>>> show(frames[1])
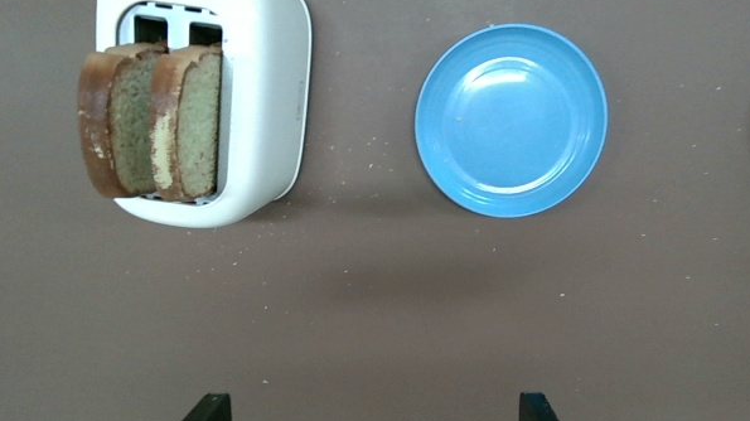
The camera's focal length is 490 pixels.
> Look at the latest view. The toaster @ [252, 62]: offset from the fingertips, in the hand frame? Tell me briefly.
10.7 centimetres left, 16.2 centimetres up and 21.8 centimetres forward from the fingertips.
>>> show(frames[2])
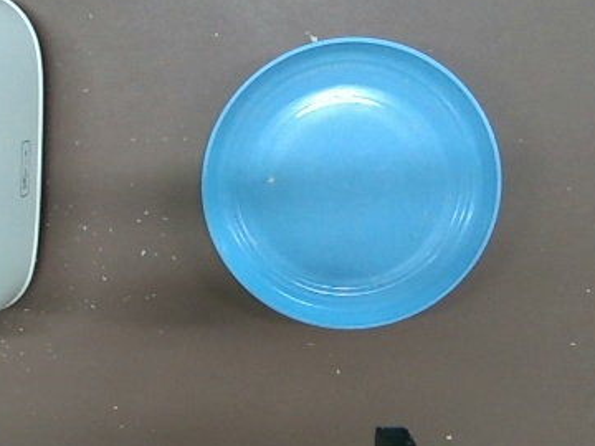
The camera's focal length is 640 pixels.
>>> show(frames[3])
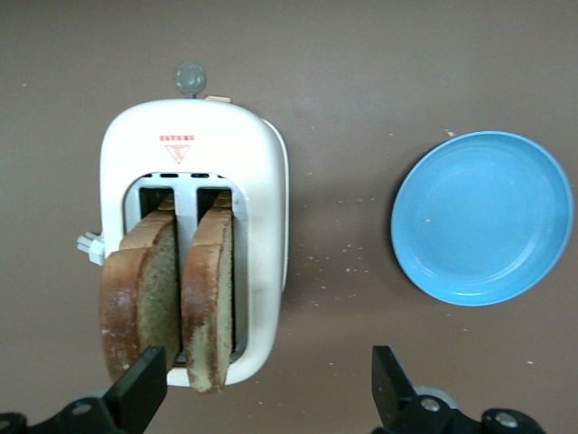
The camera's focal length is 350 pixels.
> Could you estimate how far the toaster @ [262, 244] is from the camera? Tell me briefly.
It's roughly 25.2 centimetres from the lens.
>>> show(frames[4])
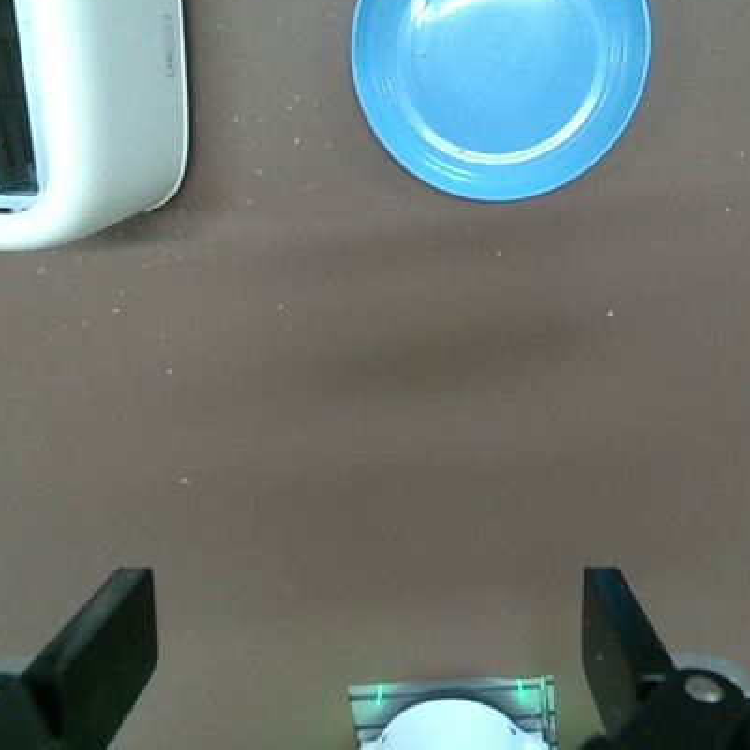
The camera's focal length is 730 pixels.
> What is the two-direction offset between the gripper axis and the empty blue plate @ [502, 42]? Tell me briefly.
Move 6.7 centimetres right and 21.6 centimetres up.
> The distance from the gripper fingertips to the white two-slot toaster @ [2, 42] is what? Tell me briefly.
Approximately 36.7 centimetres.
